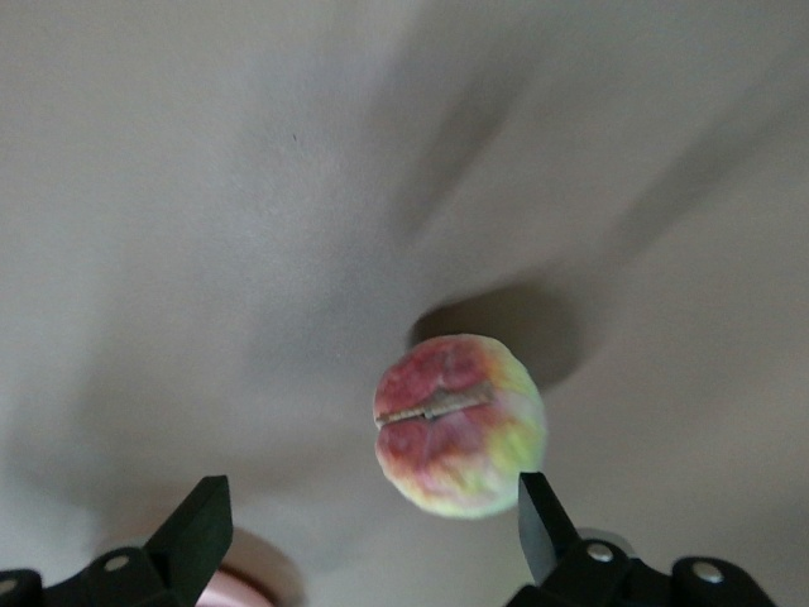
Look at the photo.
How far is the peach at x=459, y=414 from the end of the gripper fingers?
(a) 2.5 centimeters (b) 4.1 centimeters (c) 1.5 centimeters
b
